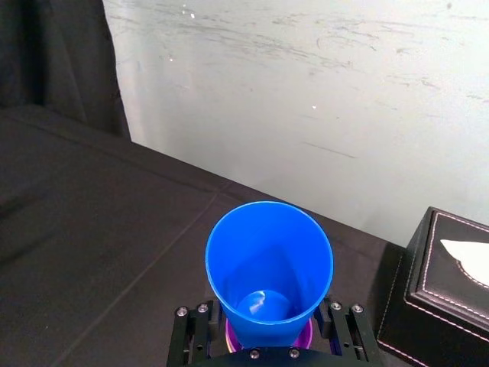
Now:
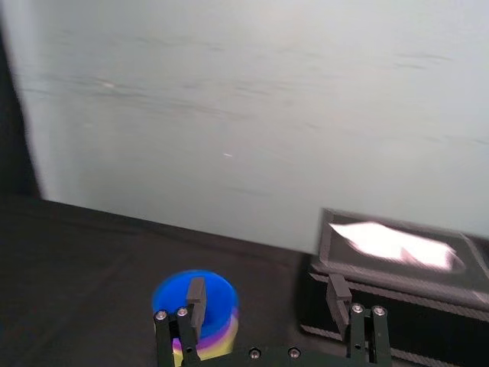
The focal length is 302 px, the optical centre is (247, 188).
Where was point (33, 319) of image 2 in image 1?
[117, 270]
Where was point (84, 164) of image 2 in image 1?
[166, 100]
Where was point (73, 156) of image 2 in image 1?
[156, 91]
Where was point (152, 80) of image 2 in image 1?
[239, 13]
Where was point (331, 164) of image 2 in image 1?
[442, 132]
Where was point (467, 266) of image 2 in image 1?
out of view
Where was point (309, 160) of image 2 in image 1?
[413, 125]
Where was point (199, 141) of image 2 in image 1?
[284, 88]
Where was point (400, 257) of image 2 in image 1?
out of view
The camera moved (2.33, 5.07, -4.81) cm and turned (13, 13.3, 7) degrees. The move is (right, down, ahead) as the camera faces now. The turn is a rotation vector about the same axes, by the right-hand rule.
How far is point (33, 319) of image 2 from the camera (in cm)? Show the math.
Same point in image 1: (117, 270)
Lens distortion: small
Corrected for the turn = (117, 270) rotated by (-13, -13.3, -7) degrees = (21, 395)
Disparity in y = 395 - 319 = 76 px
Pixels from centre = 395 - 188 = 207 px
Depth = (focal length * move down - pixels from centre * move ahead) / disparity = (302 * 5.07 - 207 * (-4.81)) / 76 = (1531.14 - (-995.67)) / 76 = 2526.81 / 76 = 33.2 cm
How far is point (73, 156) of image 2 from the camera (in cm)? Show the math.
Same point in image 1: (156, 91)
Lens distortion: small
Corrected for the turn = (156, 91) rotated by (-13, -13.3, -7) degrees = (70, 173)
Disparity in y = 173 - 156 = 17 px
Pixels from centre = 173 - 188 = -15 px
Depth = (focal length * move down - pixels from centre * move ahead) / disparity = (302 * 5.07 - (-15) * (-4.81)) / 17 = (1531.14 - 72.15) / 17 = 1458.99 / 17 = 85.8 cm
